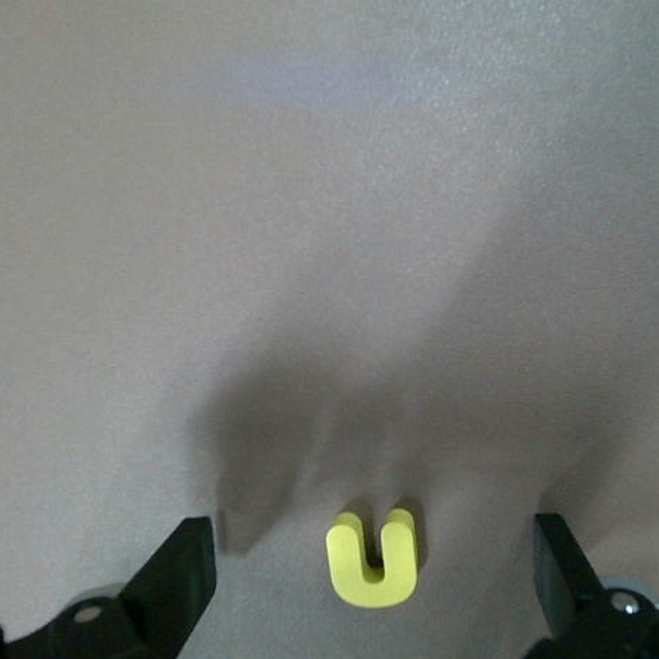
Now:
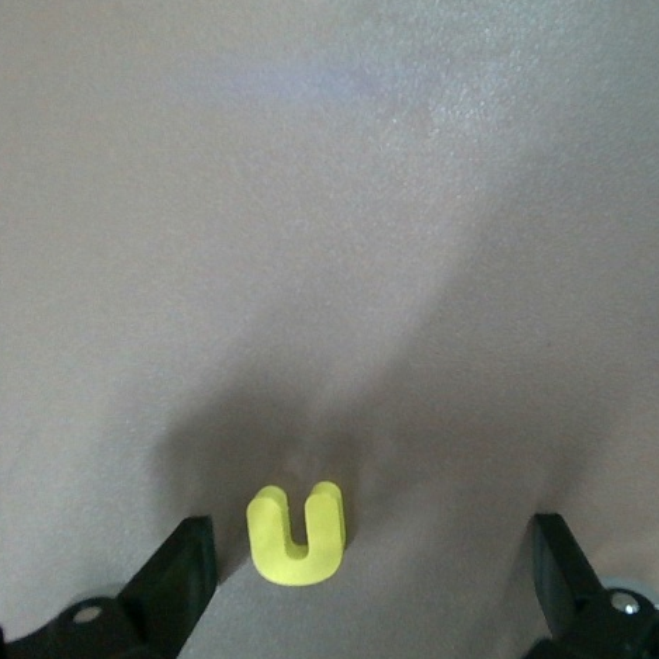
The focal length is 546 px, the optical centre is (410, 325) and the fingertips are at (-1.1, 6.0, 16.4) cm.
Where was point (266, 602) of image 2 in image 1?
[344, 621]
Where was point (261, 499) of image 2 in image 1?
[340, 526]
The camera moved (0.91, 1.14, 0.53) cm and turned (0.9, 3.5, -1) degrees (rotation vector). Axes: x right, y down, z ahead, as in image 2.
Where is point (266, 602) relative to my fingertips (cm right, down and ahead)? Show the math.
Same point in image 1: (344, 621)
Lens distortion: small
Without the rotation = (344, 621) rotated by (-0.9, -3.5, 1) degrees = (304, 634)
Disparity in x = 304 − 266 = 38 px
Pixels from centre = 304 − 410 = -106 px
Depth = (focal length × move right − pixels from centre × move ahead) ÷ disparity = (546 × 0.91 − (-106) × 0.53) ÷ 38 = (496.86 − (-56.18)) ÷ 38 = 553.04 ÷ 38 = 14.6 cm
Right of the camera = (x − centre x) × depth ÷ focal length = (266 − 410) × 14.6 ÷ 546 = -3.9 cm
Down from the camera = (y − centre y) × depth ÷ focal length = (602 − 325) × 14.6 ÷ 546 = 7.4 cm
From the fingertips = (right, down, depth) − fingertips = (-3.9, 7.4, 14.6) − (-1.1, 6.0, 16.4) = (-2.8, 1.4, -1.8) cm
Between the fingers? maybe
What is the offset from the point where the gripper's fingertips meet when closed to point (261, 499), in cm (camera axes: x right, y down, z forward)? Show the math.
Same point in image 1: (340, 526)
Lens distortion: small
Without the rotation = (340, 526) rotated by (-0.9, -3.5, 1) degrees = (302, 536)
Disparity in x = 302 − 261 = 41 px
Pixels from centre = 302 − 410 = -108 px
Depth = (focal length × move right − pixels from centre × move ahead) ÷ disparity = (546 × 0.91 − (-108) × 0.53) ÷ 41 = (496.86 − (-57.24)) ÷ 41 = 554.1 ÷ 41 = 13.5 cm
Right of the camera = (x − centre x) × depth ÷ focal length = (261 − 410) × 13.5 ÷ 546 = -3.7 cm
Down from the camera = (y − centre y) × depth ÷ focal length = (499 − 325) × 13.5 ÷ 546 = 4.3 cm
From the fingertips = (right, down, depth) − fingertips = (-3.7, 4.3, 13.5) − (-1.1, 6.0, 16.4) = (-2.6, -1.7, -2.9) cm
Between the fingers? no
